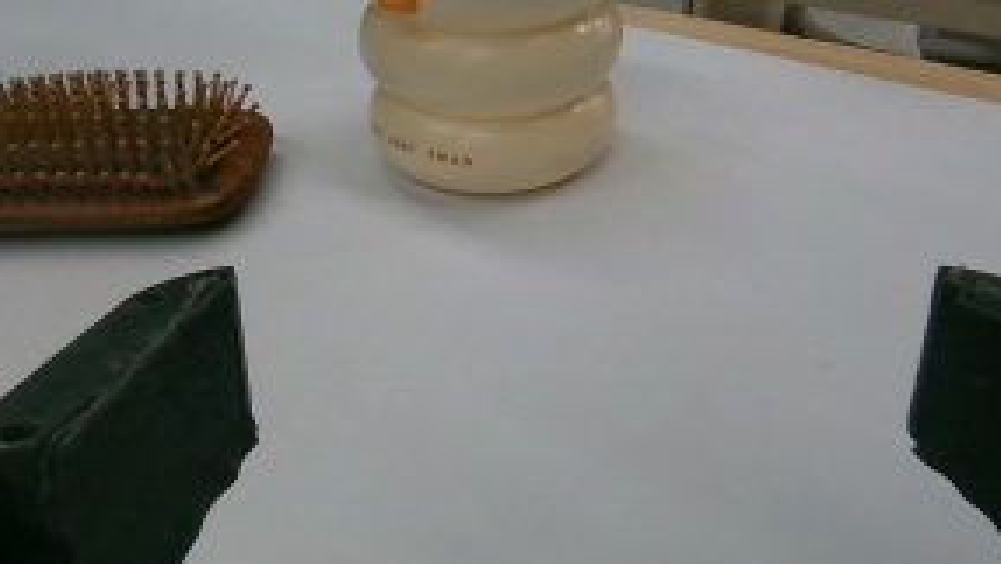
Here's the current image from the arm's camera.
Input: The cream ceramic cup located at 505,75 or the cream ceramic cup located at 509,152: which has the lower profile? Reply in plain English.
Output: It's the cream ceramic cup located at 509,152.
